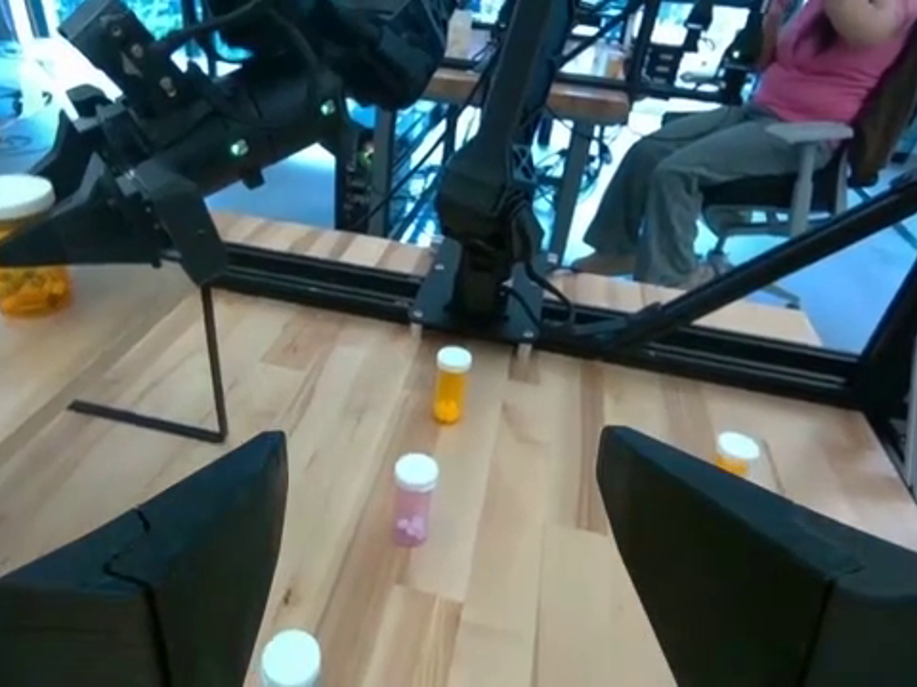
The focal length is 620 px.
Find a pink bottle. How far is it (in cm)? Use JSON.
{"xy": [415, 470], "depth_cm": 38.1}
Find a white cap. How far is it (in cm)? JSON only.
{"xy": [8, 197], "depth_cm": 30.9}
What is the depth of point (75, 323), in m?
0.336
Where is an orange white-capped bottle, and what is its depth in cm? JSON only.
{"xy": [453, 361], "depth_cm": 48.5}
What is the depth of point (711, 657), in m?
0.076
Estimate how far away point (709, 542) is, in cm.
7.6
